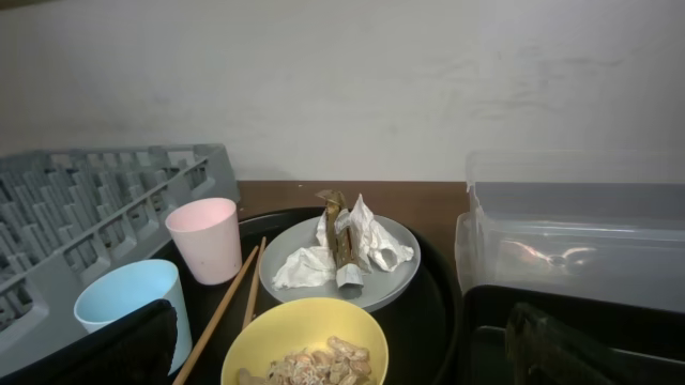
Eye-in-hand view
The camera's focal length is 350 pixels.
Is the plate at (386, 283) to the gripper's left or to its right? Right.
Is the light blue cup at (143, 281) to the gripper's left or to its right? Left.
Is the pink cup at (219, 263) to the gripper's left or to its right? Left.
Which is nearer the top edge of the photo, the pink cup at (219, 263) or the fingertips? The pink cup at (219, 263).
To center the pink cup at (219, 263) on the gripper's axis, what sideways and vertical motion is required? 13.7 centimetres left / 16.5 centimetres down.
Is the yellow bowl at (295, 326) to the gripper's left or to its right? Left.
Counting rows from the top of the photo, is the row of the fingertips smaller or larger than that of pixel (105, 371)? Smaller.
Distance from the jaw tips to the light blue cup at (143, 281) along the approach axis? 17.9 centimetres.
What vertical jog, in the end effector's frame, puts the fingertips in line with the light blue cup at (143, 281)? 13.4 centimetres down.
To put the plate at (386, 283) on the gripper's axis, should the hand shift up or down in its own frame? Down.
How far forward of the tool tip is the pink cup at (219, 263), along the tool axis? 25.0 centimetres.
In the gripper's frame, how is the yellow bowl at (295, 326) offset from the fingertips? 3.9 centimetres left / 16.1 centimetres down / 15.4 centimetres forward.
